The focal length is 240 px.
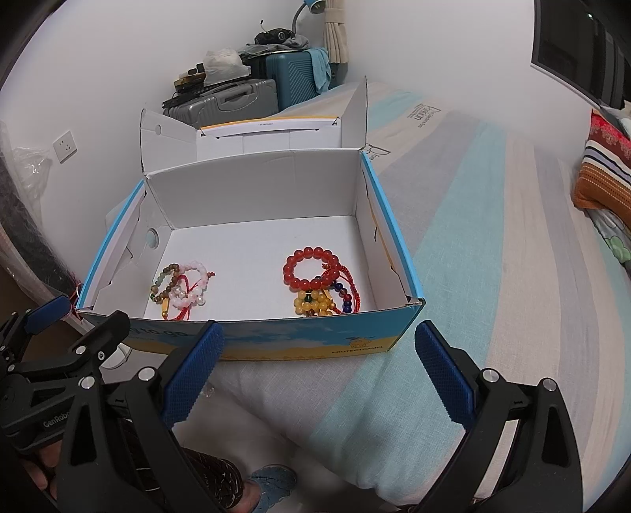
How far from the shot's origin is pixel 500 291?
0.947 ft

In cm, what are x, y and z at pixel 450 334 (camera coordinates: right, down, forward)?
(15.5, 9.3, 25.5)

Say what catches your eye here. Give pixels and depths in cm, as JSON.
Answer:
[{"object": "striped bedsheet", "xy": [493, 276], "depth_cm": 30.8}]

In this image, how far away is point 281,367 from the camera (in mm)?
243

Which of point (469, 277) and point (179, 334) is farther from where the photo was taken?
point (469, 277)

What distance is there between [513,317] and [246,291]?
14.71 inches

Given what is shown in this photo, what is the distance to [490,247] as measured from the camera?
35.0 centimetres

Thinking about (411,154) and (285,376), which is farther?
(411,154)

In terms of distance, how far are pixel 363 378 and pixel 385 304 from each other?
0.274 feet

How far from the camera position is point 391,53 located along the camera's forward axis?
87.5cm

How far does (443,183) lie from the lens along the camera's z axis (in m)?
0.49

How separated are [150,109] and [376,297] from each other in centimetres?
106.2

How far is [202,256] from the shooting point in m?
0.34

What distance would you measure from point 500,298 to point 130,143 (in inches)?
47.37

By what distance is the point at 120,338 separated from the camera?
0.11 meters

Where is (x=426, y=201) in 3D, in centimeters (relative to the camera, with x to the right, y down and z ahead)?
(20.0, -10.7, 43.0)

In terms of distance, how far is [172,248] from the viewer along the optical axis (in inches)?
13.68

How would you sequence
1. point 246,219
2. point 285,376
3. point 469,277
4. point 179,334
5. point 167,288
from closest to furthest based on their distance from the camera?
point 179,334 → point 285,376 → point 167,288 → point 469,277 → point 246,219
